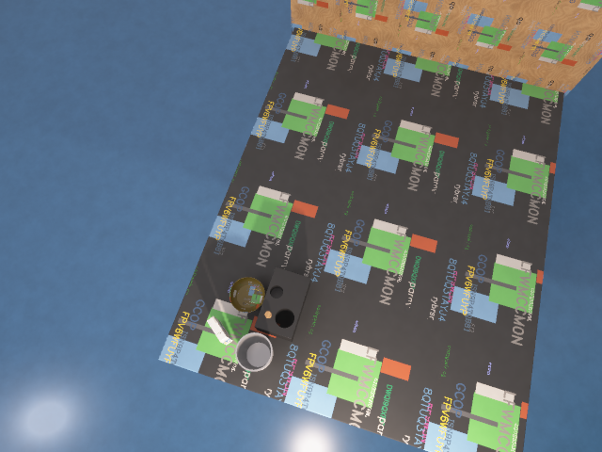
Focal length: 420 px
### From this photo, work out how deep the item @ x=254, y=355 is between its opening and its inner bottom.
99mm

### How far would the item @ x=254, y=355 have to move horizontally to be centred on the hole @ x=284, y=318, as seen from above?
95mm

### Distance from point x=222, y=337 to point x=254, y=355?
109mm

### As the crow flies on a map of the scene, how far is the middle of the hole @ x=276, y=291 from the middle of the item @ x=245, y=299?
72mm

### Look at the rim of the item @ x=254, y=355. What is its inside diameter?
71mm

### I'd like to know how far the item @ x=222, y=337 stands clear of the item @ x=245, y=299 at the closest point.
44mm

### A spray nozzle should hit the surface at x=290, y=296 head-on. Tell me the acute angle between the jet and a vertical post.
0°

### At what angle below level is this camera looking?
70°

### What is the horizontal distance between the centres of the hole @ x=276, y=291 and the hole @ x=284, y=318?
61mm

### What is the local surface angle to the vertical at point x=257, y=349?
89°

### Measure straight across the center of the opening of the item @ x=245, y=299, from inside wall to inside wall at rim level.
82mm

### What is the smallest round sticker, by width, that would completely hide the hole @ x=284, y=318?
43mm

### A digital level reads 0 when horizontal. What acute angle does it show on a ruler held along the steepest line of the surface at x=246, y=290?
1°

